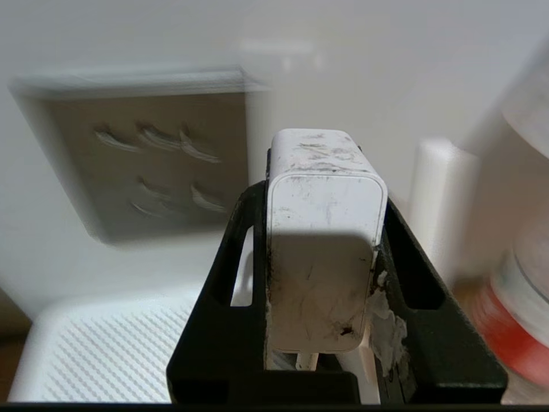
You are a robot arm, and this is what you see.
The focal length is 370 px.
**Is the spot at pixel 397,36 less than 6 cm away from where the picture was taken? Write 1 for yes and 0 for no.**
0

